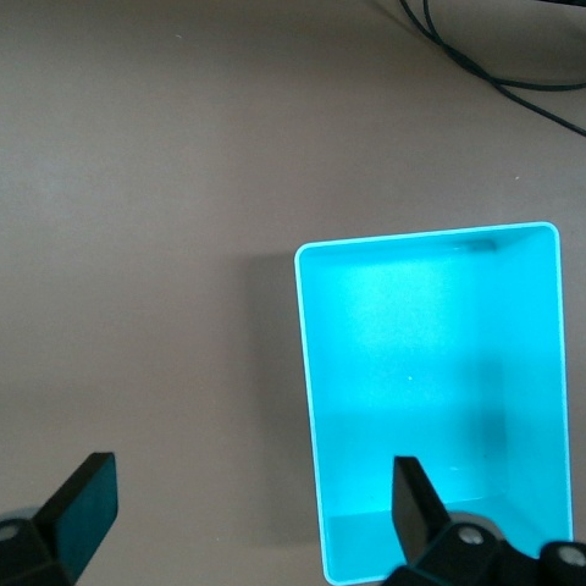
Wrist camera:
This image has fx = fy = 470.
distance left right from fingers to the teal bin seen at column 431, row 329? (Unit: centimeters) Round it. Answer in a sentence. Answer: Lining my fingers up with the teal bin takes a sideways move of 17 centimeters to the right.
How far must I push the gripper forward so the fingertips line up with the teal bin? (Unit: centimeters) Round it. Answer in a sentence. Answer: Looking down the gripper's axis, the fingertips are behind the teal bin by 36 centimeters.
